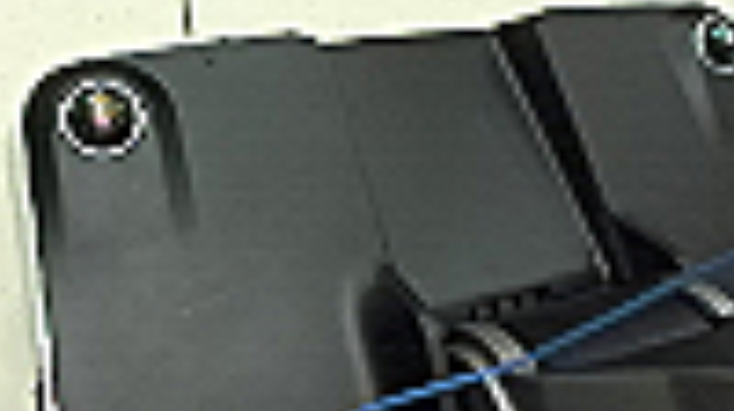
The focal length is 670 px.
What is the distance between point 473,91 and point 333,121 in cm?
15.0

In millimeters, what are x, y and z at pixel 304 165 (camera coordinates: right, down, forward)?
(-44, -29, 466)

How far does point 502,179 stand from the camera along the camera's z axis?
0.549 meters

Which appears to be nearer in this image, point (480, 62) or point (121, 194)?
point (121, 194)

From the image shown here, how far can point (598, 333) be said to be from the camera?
0.384 metres

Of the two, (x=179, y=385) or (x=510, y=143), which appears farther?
(x=510, y=143)

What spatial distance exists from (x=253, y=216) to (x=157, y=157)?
0.075m

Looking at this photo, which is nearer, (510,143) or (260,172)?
(260,172)

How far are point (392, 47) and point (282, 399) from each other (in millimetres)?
302

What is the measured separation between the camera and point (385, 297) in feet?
1.484

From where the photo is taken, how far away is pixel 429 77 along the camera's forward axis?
1.846 ft

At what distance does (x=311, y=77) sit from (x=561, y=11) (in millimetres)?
246

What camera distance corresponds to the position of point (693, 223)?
564 mm

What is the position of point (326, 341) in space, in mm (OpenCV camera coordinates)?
(-27, 88, 434)

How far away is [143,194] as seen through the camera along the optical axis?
428mm

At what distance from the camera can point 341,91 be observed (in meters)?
0.531

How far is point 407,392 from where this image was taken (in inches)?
15.44

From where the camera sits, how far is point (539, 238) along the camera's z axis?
542 mm

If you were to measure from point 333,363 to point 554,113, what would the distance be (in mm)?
287

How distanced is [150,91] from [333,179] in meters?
0.140

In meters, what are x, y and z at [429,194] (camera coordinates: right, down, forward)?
(0.048, -0.009, 0.524)
